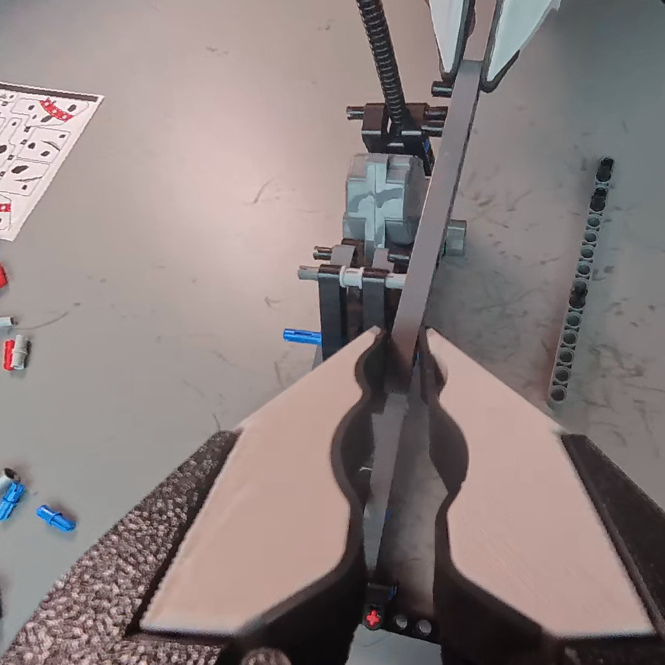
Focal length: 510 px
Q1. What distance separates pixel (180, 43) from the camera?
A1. around 35.5 cm

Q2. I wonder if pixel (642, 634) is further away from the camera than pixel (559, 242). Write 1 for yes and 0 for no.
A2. 0

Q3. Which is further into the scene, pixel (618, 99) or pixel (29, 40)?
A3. pixel (29, 40)

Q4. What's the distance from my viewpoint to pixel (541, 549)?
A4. around 6.7 cm

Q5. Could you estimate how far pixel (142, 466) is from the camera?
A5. around 22.3 cm

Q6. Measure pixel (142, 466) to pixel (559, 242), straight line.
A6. around 20.3 cm

